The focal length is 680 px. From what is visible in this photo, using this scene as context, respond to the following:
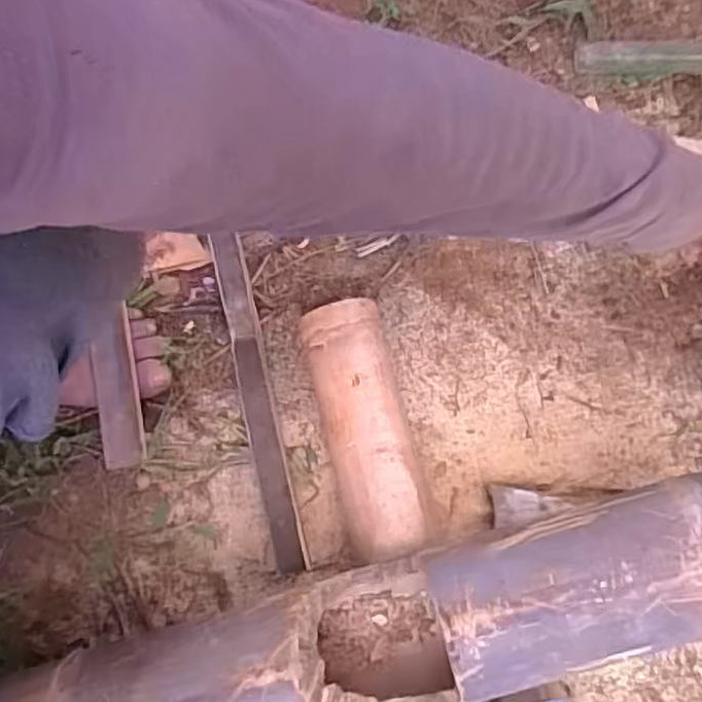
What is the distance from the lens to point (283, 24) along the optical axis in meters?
0.243

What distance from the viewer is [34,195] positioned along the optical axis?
20.9 centimetres

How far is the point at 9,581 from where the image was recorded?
585mm

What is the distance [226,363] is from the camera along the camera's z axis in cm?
62.4

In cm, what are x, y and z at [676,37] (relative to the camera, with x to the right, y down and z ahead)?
(33.6, -32.4, 68.7)

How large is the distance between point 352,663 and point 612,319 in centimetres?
37.2

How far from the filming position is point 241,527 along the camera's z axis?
595mm

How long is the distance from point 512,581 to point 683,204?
9.72 inches

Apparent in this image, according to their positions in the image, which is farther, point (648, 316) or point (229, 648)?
point (648, 316)

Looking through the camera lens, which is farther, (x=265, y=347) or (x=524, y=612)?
(x=265, y=347)

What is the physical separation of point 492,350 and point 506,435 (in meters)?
0.078

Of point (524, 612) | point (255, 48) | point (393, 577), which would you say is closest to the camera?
point (255, 48)

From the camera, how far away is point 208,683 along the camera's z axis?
0.438 m

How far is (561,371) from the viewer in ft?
2.042

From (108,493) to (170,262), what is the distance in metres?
0.216

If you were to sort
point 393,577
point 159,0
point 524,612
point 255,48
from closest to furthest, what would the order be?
point 159,0 → point 255,48 → point 524,612 → point 393,577

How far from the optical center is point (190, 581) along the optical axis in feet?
1.920

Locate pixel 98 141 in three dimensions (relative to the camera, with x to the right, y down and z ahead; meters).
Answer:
(-0.074, -0.062, 0.198)

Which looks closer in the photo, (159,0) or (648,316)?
(159,0)

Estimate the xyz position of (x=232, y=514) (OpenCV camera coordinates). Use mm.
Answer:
(-102, 140, 598)

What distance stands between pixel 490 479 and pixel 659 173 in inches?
12.43

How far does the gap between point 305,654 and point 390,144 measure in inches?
12.73

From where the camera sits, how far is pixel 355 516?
0.533 meters
